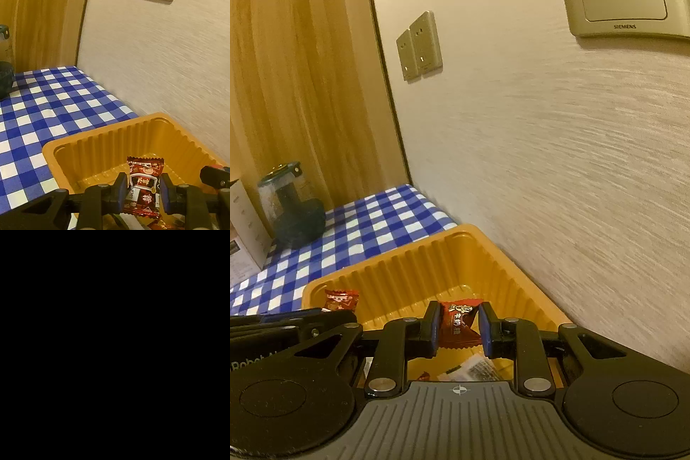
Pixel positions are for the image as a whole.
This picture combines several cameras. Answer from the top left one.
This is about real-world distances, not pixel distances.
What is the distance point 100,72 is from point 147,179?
16.26 inches

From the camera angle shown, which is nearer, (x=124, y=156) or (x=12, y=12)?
(x=124, y=156)

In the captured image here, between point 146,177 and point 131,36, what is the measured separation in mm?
337

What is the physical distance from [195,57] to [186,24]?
5.9cm

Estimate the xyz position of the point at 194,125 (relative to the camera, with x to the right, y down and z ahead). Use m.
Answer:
(0.139, 0.018, 0.321)

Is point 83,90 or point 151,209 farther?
point 83,90

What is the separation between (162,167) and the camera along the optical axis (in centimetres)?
15.2

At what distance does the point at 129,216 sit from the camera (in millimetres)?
204

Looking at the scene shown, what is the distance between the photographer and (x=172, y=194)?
0.094 meters

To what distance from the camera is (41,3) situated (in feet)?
1.419

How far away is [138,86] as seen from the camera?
41.5 cm

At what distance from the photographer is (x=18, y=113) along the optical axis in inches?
14.57

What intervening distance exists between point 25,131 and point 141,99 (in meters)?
0.246

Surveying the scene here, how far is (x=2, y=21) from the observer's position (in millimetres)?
394

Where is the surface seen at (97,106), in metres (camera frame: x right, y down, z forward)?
(-0.039, -0.020, 0.435)

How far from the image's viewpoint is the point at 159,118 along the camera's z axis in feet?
1.045

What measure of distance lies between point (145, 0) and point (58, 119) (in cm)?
29.6

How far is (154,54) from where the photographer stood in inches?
14.22

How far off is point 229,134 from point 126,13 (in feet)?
1.078

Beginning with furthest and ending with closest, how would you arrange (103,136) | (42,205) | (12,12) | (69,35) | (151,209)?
(69,35)
(12,12)
(103,136)
(151,209)
(42,205)

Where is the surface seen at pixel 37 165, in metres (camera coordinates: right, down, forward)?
(-0.122, 0.075, 0.277)

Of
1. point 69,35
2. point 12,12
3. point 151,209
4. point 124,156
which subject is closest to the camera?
point 151,209
